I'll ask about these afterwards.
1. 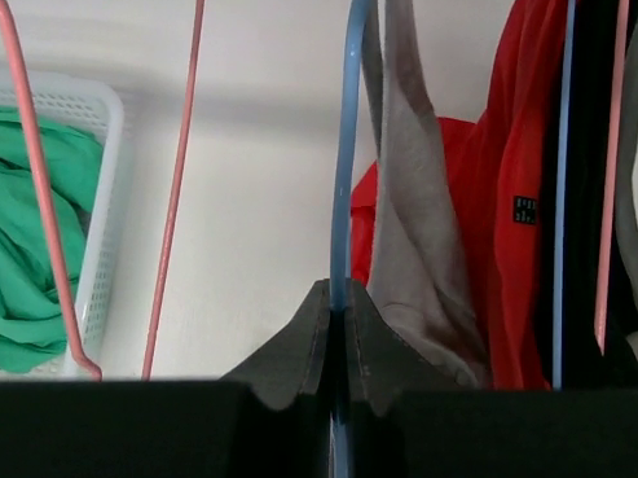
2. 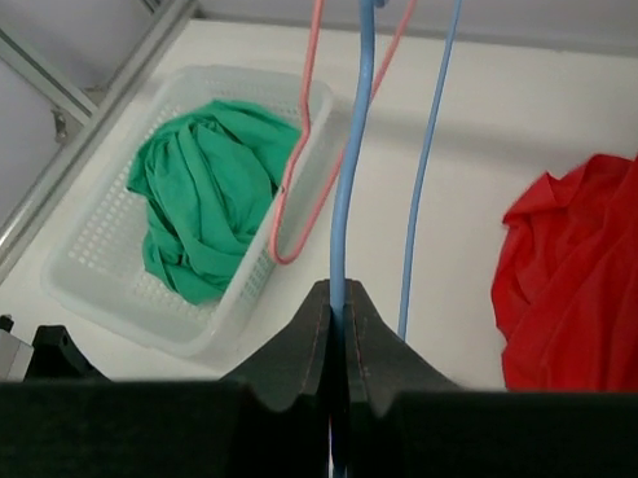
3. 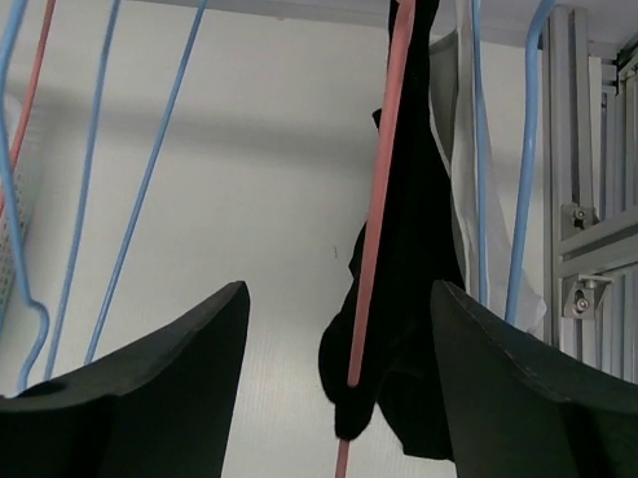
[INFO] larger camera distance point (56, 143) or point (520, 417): Point (56, 143)
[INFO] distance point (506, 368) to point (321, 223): 0.49m
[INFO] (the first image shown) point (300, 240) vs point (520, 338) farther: Point (300, 240)
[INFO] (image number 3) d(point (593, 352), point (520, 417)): 0.50m
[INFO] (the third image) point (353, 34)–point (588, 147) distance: 0.31m
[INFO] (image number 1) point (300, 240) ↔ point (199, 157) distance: 0.15m
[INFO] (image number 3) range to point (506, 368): 0.08m
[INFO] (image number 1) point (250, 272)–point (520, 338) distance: 0.34m
